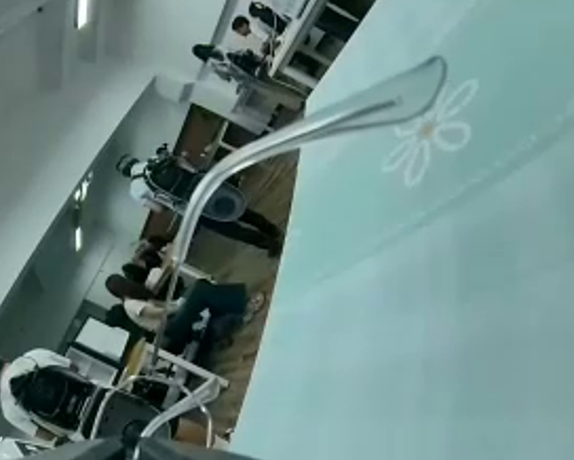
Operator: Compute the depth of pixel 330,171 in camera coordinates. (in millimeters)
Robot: about 631 mm
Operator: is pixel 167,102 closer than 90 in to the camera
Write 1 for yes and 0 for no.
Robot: 0
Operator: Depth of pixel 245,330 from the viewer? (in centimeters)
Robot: about 257.2 cm
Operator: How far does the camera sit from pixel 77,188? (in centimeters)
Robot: about 334.3 cm
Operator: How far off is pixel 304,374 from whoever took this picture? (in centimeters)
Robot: about 38.6 cm
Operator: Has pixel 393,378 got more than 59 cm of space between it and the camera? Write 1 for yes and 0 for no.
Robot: 0
